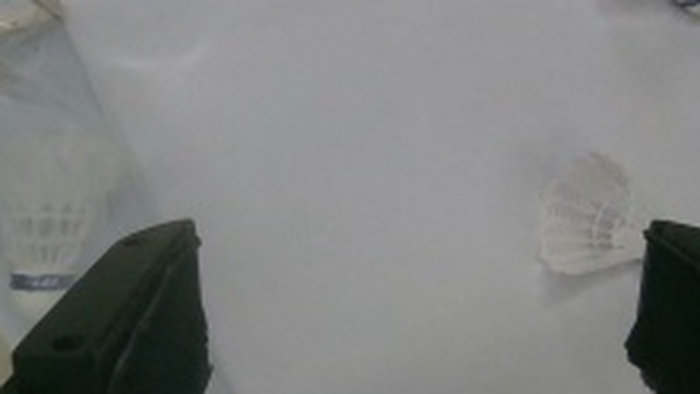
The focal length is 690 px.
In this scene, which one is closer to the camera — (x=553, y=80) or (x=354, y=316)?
(x=354, y=316)

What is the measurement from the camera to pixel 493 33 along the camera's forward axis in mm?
403

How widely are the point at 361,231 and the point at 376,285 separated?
1.11 inches

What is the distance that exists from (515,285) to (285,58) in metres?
0.17

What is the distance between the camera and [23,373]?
6.6 cm

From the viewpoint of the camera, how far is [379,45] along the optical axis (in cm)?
38.1

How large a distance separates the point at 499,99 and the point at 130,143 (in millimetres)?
202

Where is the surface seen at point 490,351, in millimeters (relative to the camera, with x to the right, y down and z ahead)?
(71, 79, 345)

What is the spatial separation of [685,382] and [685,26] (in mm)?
415

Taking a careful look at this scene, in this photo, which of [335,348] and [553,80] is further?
[553,80]

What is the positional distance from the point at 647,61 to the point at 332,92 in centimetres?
20.5

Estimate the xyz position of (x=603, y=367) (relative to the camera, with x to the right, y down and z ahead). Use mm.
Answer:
(135, 90, 359)

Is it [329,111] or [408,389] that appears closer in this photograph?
[408,389]

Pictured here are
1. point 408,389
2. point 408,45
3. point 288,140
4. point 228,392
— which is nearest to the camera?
point 228,392

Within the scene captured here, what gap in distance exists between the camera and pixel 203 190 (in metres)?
0.33

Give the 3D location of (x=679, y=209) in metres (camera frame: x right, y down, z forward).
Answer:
(0.193, 0.008, 0.400)

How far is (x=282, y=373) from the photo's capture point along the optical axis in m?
0.32

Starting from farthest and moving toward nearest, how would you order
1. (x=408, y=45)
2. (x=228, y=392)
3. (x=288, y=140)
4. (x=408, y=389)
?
(x=408, y=45), (x=288, y=140), (x=408, y=389), (x=228, y=392)

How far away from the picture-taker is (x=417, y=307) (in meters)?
0.34

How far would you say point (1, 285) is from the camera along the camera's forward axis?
0.974 ft

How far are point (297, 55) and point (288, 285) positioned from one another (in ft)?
0.41

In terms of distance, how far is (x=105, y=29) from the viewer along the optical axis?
344mm

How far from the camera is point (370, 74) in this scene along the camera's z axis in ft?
1.23
